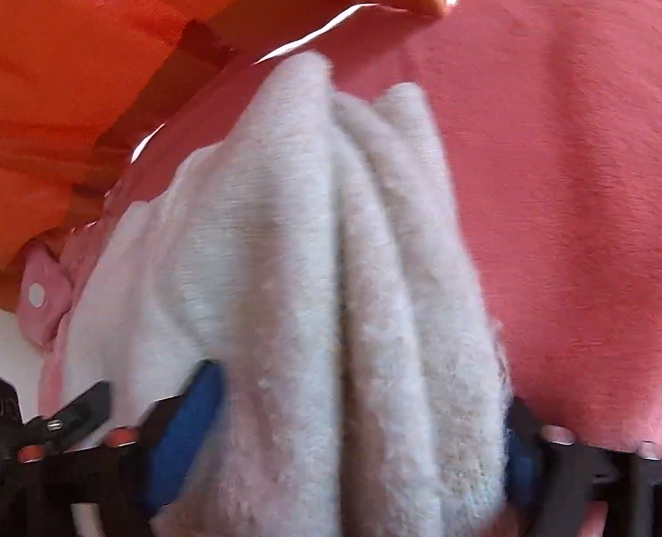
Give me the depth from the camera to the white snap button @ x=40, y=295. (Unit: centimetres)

46.7cm

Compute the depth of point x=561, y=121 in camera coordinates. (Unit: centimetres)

11.2cm

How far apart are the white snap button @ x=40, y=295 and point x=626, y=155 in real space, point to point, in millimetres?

738mm

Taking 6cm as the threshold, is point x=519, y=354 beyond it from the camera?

yes

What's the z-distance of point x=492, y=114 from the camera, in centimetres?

13.0cm

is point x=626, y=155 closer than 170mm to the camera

yes

